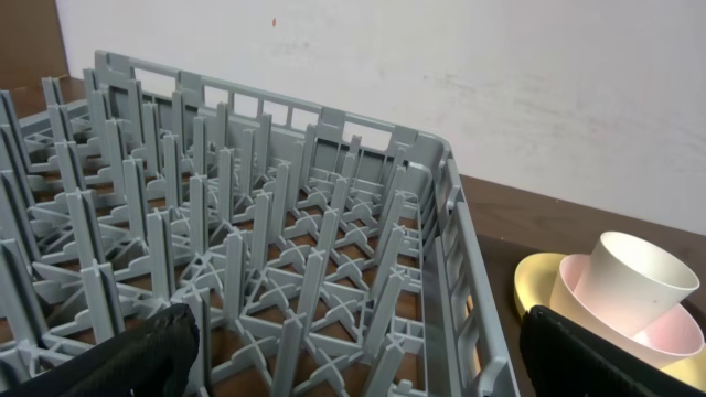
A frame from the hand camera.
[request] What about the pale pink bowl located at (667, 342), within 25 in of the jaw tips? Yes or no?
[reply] yes
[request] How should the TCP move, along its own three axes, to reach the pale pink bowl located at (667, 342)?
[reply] 10.7 in right, then 6.9 in down, then 6.0 in forward
